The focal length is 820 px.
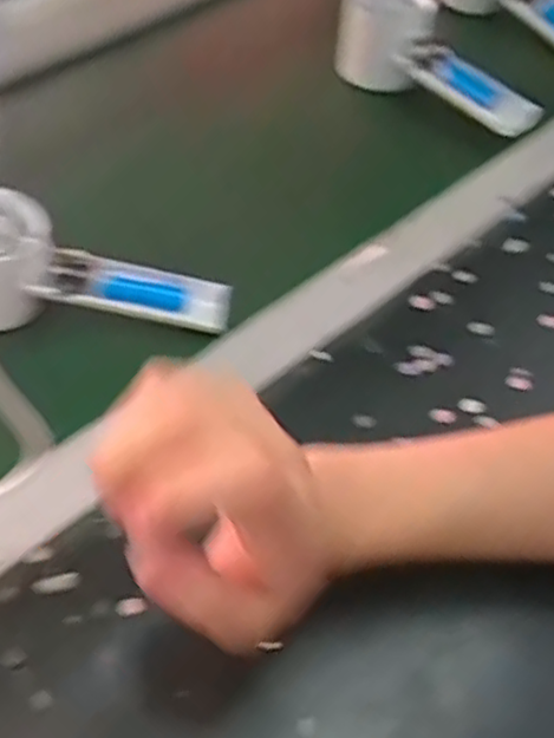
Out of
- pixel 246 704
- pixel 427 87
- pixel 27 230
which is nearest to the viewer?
pixel 246 704

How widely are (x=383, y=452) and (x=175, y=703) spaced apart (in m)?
0.135

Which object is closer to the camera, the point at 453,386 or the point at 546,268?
the point at 453,386

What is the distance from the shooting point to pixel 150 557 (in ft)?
0.755

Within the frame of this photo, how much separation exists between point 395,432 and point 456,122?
26.7 cm

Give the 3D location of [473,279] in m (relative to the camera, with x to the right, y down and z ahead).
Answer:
(0.115, -0.052, 0.496)

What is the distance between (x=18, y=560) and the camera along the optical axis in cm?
35.3

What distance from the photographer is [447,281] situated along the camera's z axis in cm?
49.0

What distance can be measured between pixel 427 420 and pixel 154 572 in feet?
0.745

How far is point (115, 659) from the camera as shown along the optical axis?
0.331 meters

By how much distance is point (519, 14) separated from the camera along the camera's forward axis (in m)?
0.685

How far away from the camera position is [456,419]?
1.411 feet

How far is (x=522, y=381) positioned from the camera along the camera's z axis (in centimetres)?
45.0

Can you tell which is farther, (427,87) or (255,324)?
(427,87)

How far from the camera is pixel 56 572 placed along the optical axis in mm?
346

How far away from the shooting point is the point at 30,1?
3.101 feet

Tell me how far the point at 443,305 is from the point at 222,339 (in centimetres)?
12.7

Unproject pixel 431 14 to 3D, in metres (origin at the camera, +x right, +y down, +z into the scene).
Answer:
(0.106, -0.244, 0.598)

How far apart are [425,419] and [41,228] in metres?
0.225

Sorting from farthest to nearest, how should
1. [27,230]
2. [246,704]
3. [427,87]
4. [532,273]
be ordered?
[427,87]
[532,273]
[27,230]
[246,704]

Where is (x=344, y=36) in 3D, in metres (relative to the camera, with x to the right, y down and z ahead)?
(0.048, -0.239, 0.618)

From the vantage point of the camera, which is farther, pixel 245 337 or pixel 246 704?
pixel 245 337

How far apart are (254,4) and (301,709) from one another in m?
0.558
